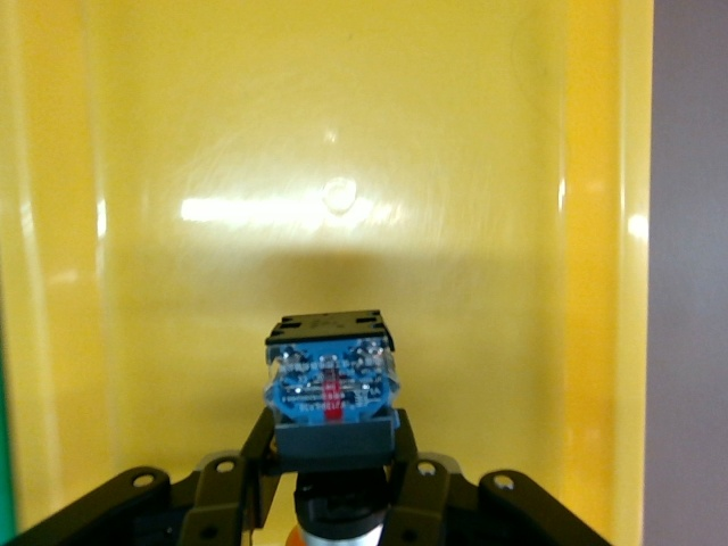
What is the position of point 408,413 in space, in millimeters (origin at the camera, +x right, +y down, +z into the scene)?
(20, 67, 211)

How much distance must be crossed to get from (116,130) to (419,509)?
0.629ft

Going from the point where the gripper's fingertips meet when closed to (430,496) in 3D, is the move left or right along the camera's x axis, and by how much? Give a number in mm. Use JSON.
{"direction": "right", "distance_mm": 26}

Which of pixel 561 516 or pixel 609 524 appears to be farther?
pixel 609 524

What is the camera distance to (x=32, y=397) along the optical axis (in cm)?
17.0

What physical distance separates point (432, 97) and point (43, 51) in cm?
16.0

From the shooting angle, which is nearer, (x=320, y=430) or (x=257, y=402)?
(x=320, y=430)

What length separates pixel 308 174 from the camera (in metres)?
0.20

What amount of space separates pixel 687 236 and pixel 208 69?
243 millimetres

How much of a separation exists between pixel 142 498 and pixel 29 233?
0.396ft

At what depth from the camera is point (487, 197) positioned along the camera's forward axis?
0.21 m

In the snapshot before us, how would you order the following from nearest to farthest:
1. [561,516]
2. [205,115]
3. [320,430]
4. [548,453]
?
[561,516] → [320,430] → [205,115] → [548,453]

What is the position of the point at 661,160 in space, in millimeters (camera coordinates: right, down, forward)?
(146, -56, 215)

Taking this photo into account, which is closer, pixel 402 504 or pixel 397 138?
pixel 402 504

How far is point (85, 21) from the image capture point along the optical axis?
18.6cm

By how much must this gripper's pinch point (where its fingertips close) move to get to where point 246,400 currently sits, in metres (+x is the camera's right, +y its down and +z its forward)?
(-0.045, -0.001, 0.041)

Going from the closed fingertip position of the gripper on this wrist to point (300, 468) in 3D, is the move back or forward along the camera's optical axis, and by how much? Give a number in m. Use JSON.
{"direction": "back", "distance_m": 0.042}

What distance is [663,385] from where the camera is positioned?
0.22 metres

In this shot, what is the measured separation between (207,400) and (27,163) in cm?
12.1

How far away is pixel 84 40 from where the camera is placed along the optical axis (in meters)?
0.19

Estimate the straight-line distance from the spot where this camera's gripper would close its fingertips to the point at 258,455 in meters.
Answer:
0.04

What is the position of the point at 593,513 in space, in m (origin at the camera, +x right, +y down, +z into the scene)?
(0.107, 0.113, 0.207)

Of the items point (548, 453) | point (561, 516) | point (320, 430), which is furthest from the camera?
point (548, 453)

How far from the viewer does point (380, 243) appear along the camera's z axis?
0.670 feet

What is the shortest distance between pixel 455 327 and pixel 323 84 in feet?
0.42

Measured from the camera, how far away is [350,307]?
0.673 feet

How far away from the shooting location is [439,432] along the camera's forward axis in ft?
0.70
